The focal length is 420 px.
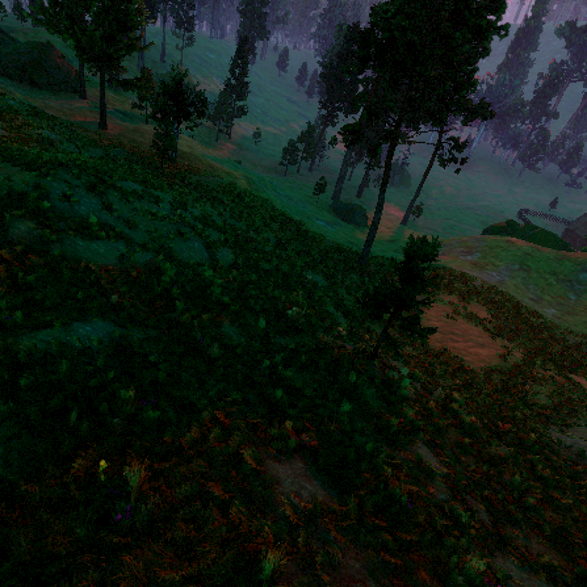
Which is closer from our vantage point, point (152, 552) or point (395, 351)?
point (152, 552)

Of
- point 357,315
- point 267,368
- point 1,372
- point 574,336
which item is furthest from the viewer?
point 574,336

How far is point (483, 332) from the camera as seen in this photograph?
26222 millimetres

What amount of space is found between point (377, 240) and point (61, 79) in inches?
1604

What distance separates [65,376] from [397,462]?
213 inches

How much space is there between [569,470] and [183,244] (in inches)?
540

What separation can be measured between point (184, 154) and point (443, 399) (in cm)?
3364

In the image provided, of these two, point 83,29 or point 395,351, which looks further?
point 83,29

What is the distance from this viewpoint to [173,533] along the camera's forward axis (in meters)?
3.92

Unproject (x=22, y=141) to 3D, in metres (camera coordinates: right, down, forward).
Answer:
(-12.67, -7.09, 19.20)

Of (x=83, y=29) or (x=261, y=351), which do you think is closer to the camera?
(x=261, y=351)

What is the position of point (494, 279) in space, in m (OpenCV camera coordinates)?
(17.99, -1.20, 39.46)

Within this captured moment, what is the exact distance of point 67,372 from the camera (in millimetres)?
5181

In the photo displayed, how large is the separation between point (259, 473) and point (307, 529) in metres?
0.87

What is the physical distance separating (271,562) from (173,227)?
14.0 meters

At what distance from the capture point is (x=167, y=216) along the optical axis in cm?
1628

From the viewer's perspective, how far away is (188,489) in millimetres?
4346

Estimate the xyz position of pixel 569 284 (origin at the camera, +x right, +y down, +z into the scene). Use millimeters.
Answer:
(26608, -762, 42924)

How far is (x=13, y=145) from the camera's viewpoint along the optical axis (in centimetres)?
1778

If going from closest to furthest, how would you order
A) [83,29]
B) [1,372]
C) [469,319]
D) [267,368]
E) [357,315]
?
[1,372] → [267,368] → [357,315] → [469,319] → [83,29]

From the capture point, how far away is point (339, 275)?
26408 mm

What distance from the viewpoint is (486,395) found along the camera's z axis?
56.0ft

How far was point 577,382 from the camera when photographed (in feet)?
77.7
